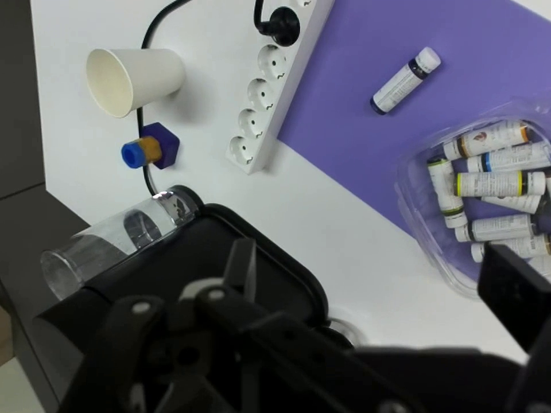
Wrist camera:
point (x=252, y=274) depth value (m) ... 0.143
point (x=453, y=239) depth value (m) ... 0.475
point (x=290, y=349) distance to camera (m) ... 0.087
point (x=438, y=265) distance from viewpoint (m) ... 0.509
nearer the camera, point (x=437, y=316) or point (x=528, y=130) ... point (x=528, y=130)
point (x=312, y=189) depth value (m) ... 0.575
